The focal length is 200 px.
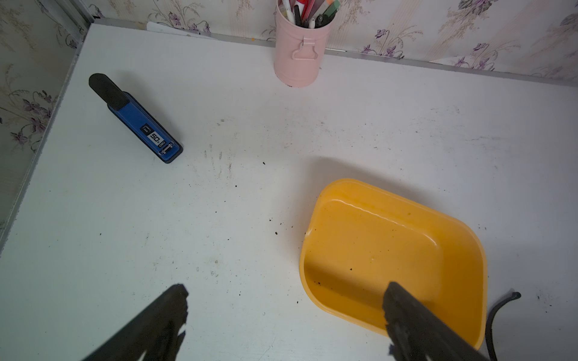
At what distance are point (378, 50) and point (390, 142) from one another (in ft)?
0.662

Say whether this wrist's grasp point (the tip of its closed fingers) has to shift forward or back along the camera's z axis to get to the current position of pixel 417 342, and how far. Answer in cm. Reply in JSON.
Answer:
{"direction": "back", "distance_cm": 2.2}

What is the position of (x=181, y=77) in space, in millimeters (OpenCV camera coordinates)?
(-197, -179, 386)

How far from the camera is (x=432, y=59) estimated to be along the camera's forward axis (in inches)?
17.94

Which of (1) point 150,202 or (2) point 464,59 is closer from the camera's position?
(1) point 150,202

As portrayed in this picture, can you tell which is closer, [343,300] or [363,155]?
[343,300]

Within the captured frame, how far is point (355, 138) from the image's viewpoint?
38.6cm

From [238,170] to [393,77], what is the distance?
37.7 cm

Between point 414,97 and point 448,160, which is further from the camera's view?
point 414,97

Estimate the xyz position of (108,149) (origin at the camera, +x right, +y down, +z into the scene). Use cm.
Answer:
(-29.2, -4.5, 33.5)

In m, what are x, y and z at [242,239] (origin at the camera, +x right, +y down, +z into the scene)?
(-0.066, 0.090, 0.315)

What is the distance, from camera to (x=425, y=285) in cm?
32.0

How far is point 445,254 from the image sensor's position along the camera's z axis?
325 millimetres

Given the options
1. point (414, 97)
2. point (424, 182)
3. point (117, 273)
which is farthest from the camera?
point (414, 97)

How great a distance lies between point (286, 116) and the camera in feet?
1.260

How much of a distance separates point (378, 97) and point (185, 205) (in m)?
0.413

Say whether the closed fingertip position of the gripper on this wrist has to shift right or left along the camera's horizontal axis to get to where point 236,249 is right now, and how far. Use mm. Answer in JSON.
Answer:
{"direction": "left", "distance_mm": 76}

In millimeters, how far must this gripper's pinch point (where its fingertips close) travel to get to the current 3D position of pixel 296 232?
233

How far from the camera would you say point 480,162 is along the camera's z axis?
0.398 metres

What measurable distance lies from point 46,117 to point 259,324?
528 millimetres

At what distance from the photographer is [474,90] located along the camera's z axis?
17.75 inches

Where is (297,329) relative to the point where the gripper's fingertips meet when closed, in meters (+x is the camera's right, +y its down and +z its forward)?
(0.017, 0.152, 0.194)

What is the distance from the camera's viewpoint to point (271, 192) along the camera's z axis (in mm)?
340

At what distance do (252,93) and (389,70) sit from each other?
30.3 centimetres

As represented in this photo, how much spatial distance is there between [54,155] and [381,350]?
575mm

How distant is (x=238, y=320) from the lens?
0.285m

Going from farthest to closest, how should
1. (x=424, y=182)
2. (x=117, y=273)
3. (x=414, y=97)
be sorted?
(x=414, y=97)
(x=424, y=182)
(x=117, y=273)
